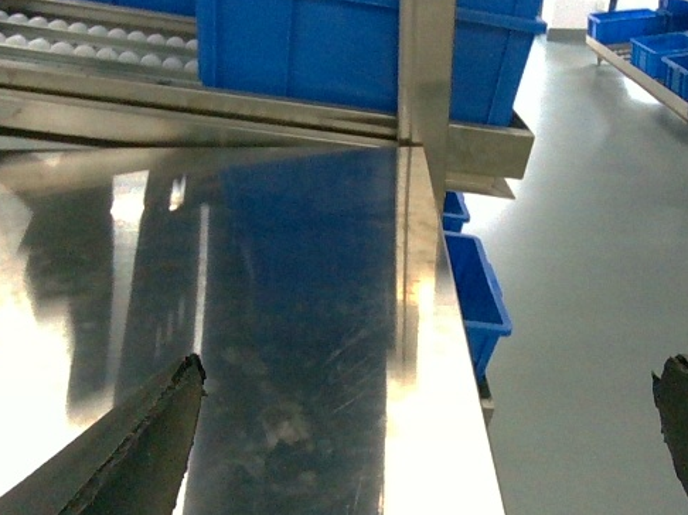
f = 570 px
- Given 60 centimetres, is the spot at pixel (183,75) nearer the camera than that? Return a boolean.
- False
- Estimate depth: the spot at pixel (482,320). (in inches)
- It's 47.2 inches away.
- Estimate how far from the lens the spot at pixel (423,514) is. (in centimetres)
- It's about 29.2 centimetres away.
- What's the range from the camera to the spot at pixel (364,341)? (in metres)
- The camera is 0.410 metres from the spot at pixel (364,341).
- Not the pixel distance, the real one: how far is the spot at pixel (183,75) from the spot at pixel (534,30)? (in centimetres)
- Around 55.6 centimetres, point to point.
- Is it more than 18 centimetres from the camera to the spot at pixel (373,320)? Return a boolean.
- True
